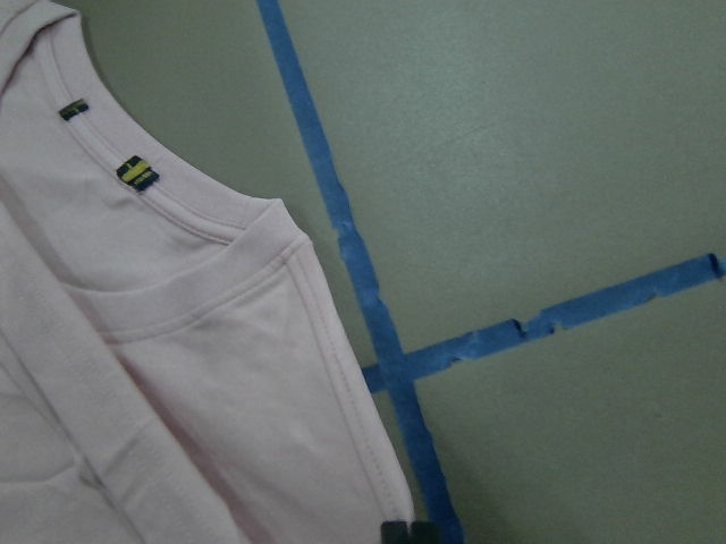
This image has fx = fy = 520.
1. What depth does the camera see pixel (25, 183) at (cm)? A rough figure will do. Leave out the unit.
23
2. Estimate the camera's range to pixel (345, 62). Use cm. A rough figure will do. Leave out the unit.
24
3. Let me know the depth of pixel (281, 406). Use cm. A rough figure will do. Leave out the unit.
20
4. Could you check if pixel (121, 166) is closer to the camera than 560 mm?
Yes
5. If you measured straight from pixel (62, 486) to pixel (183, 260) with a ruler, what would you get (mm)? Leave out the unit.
94
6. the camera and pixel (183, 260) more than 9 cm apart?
Yes
